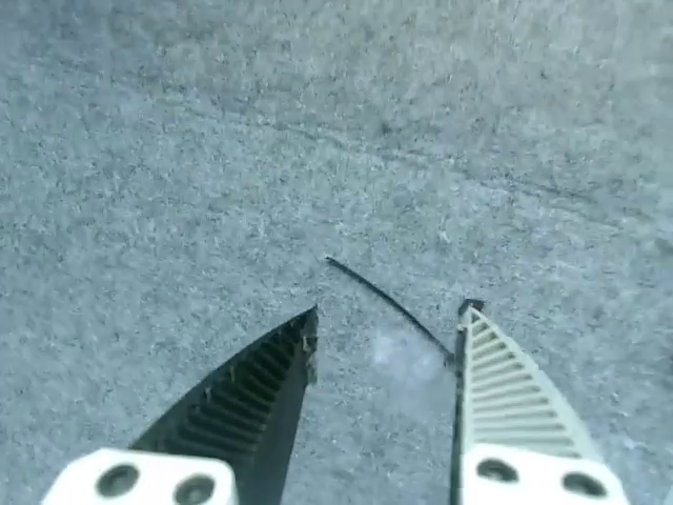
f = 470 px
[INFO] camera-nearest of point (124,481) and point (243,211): point (124,481)
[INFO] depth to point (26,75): 27.3 centimeters
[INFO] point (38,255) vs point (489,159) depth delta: 6.8 centimeters
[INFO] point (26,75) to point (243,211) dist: 15.7 centimeters
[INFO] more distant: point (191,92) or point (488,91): point (191,92)
